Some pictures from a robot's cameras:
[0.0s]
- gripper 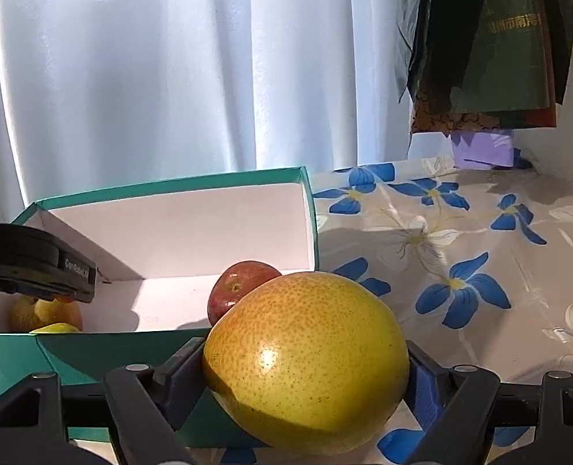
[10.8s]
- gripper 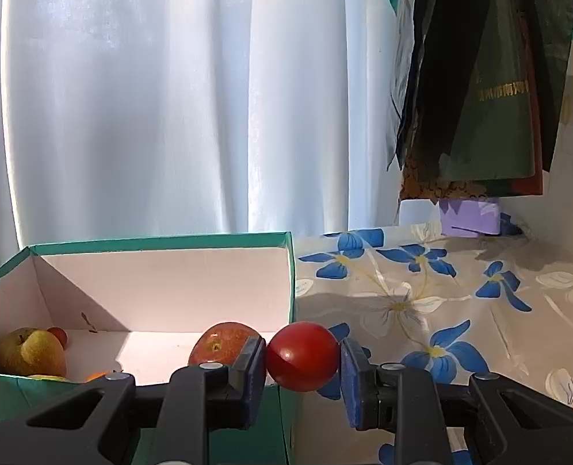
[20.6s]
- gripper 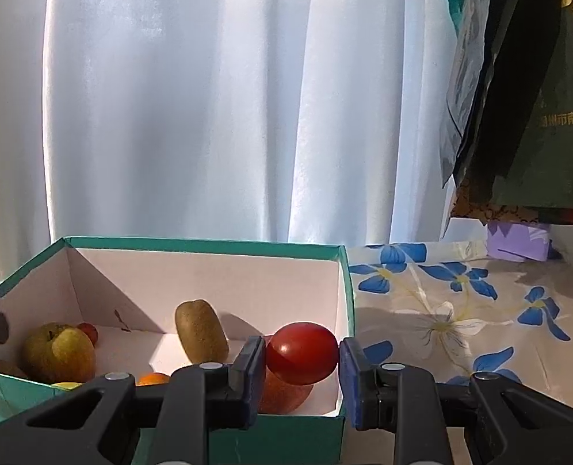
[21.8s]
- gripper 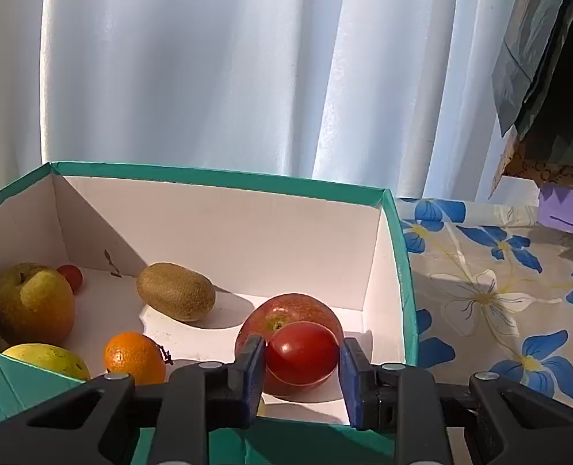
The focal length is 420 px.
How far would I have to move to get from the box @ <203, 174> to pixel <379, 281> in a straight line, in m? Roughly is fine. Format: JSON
{"value_m": 0.15}
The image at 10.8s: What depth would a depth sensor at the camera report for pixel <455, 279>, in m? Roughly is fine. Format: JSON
{"value_m": 0.49}
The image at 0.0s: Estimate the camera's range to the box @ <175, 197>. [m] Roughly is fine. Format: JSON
{"value_m": 0.39}
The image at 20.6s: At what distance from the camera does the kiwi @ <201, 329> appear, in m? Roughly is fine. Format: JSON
{"value_m": 0.32}
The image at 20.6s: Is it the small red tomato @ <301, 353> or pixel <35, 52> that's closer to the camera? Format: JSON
{"value": "small red tomato @ <301, 353>"}
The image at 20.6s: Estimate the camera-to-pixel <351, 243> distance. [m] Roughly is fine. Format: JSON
{"value_m": 0.63}
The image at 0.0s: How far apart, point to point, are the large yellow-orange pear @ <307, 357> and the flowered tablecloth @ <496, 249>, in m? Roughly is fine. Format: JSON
{"value_m": 0.35}
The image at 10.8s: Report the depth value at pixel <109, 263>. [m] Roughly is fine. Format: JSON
{"value_m": 0.40}
